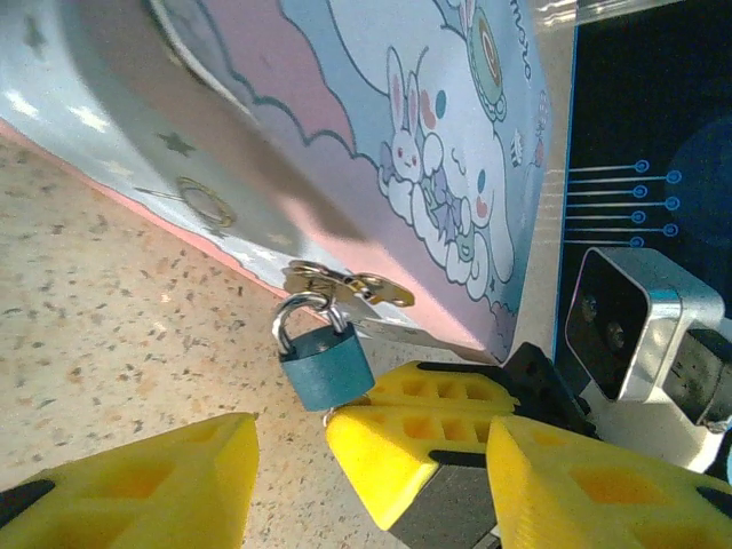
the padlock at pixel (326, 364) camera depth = 13.2 centimetres
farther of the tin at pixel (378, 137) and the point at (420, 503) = the point at (420, 503)
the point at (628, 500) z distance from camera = 6.8 centimetres
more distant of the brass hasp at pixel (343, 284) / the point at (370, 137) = the brass hasp at pixel (343, 284)
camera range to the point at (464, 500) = 13.9 centimetres
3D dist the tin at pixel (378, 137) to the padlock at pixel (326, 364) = 6.9 centimetres
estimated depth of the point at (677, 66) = 62.2 centimetres
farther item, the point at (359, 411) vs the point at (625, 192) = the point at (625, 192)
